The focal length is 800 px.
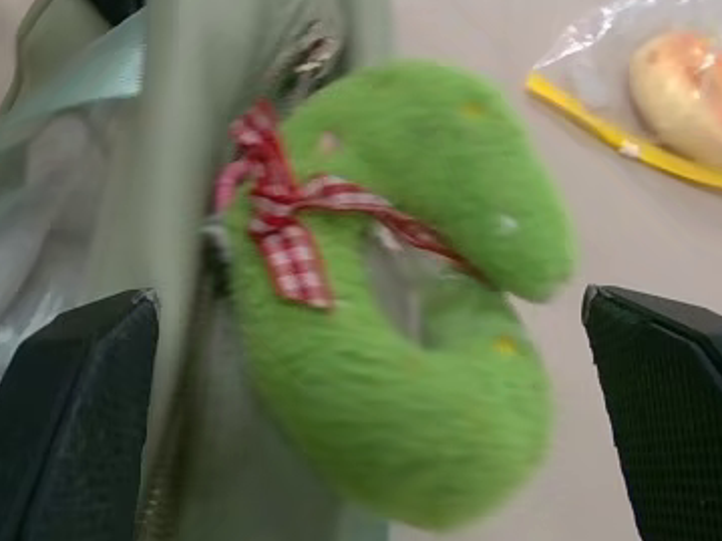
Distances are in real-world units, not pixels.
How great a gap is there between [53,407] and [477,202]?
63 millimetres

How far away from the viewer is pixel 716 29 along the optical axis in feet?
1.52

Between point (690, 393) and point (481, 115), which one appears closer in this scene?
point (690, 393)

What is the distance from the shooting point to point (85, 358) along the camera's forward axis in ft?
0.25

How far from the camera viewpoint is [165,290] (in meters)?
0.11

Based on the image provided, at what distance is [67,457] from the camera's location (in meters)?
0.07

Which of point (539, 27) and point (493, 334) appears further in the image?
point (539, 27)

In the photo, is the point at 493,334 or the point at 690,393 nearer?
the point at 690,393

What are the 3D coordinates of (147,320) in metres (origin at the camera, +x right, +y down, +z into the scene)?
(-0.027, 0.006, 0.099)

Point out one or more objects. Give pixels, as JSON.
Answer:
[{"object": "plush", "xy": [419, 328]}]

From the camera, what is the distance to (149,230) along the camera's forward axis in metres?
0.12

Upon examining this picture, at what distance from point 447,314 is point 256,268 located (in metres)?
0.03

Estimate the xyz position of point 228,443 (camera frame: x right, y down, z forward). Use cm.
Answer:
(-1.9, 2.5, 11.6)

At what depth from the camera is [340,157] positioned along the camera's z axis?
4.58 inches

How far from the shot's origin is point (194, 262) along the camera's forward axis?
117 mm

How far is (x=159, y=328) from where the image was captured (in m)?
0.11

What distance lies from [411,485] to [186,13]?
3.18 inches

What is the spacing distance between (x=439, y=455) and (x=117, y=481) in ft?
0.13
